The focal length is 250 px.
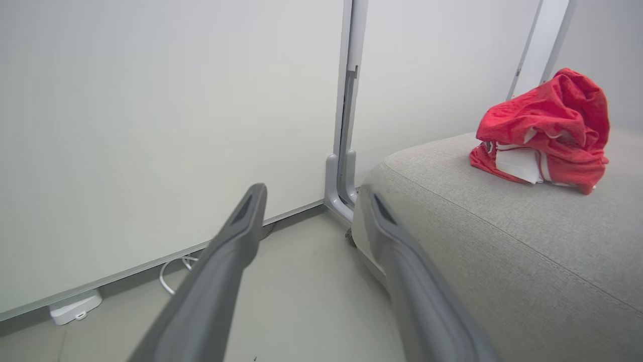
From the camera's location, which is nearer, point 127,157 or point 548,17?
point 127,157

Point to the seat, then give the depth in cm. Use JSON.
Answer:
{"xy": [502, 242], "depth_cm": 32.9}

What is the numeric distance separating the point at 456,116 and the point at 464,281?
3.074 feet

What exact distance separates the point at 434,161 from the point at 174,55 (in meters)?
0.539

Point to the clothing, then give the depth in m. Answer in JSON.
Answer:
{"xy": [547, 130], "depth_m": 0.337}

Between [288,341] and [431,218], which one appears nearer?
[431,218]

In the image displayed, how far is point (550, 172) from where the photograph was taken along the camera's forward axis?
1.235ft

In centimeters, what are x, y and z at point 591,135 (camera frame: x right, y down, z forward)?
(40.4, -5.7, 34.7)

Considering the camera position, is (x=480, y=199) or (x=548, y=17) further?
(x=548, y=17)

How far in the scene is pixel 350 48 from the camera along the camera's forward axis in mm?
664

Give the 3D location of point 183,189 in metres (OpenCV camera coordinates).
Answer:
(-0.319, 0.037, 0.564)

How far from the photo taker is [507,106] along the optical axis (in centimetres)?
41.5

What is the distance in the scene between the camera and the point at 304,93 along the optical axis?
63.7 centimetres

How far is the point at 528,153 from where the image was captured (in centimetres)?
38.4

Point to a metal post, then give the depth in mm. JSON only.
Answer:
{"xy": [346, 100], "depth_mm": 733}

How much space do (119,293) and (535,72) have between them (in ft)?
6.021

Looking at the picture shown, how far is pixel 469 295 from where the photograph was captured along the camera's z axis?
1.183ft

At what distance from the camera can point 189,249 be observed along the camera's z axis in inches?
25.02

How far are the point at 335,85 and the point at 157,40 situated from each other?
0.418 m

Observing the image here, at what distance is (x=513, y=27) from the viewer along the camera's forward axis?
3.412 ft
